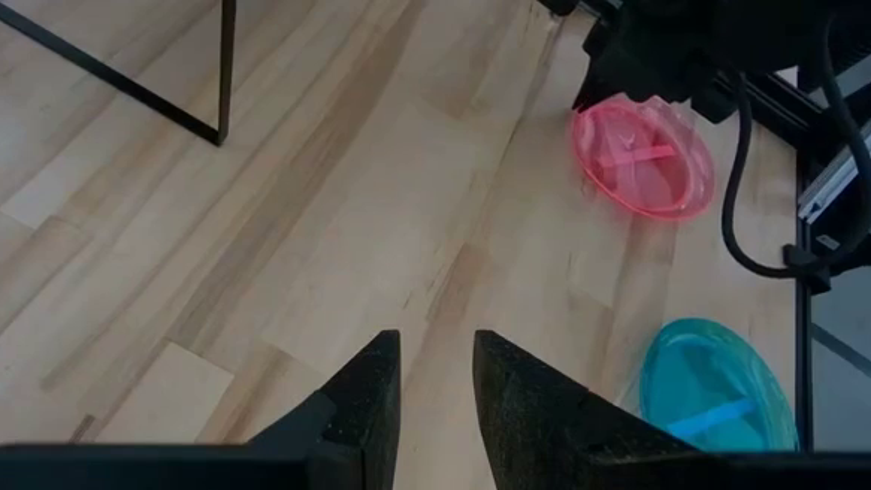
<question>How far ahead of your fingertips is the black frame rail seen at <212, 133>, counting only the way the gripper faces, in m?</question>
<answer>approx. 0.246 m</answer>
<question>Could you work out how far sideways the hand needs to shift to line up with the teal plate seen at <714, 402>, in m?</question>
<answer>right: 0.248 m</answer>
<question>Along the approach vector, what's the offset from the TCP to the teal plate, in m?</question>
<answer>approx. 0.240 m</answer>
<question>Teleop question: on the wrist feed, do I drive up or down to aim at the black frame rail seen at <212, 133>?</question>
<answer>up</answer>
<question>How far above or below the gripper's pointing line is the teal plate in the wrist camera image, in m?</question>
<answer>down: 0.179 m</answer>
